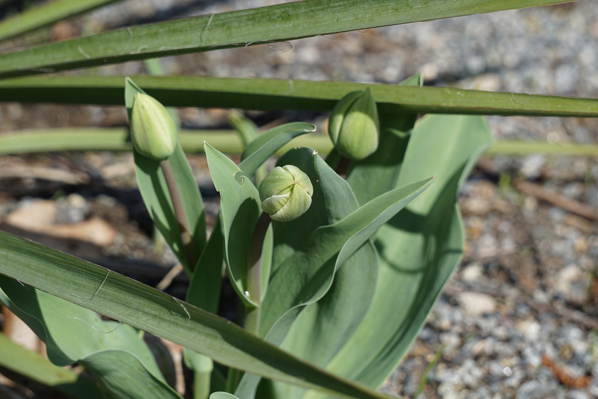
Question: From the camera, how far is the green plant stem at pixel x=179, y=210?
Answer: 41.0cm

Question: From the camera, how far is the broad green leaf at pixel x=415, y=247?
Answer: 44.6cm

Question: From the camera, how far is the tulip stem at pixel x=256, y=272?
Answer: 38.1cm

Question: From the camera, how far is the pale green tulip bud at pixel x=355, y=125?
Answer: 38.0cm

Question: Check whether the width of the pale green tulip bud at pixel x=355, y=125 is under 1cm.
Answer: nope

